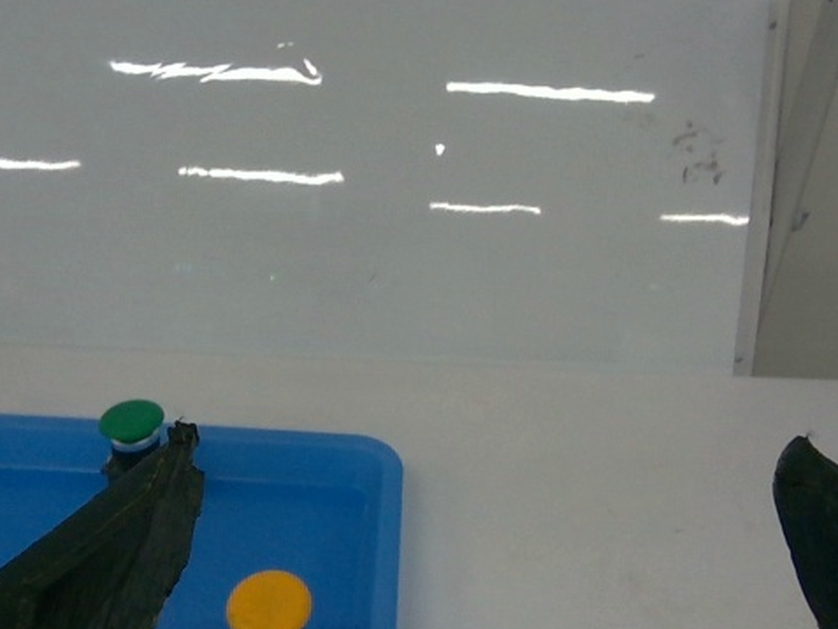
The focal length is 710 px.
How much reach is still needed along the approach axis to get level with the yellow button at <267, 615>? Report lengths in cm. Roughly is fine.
13
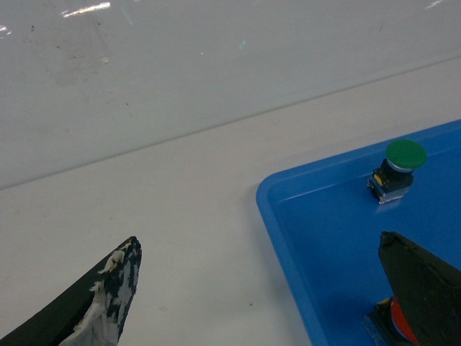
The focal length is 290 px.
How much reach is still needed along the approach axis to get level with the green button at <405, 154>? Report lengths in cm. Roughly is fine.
19
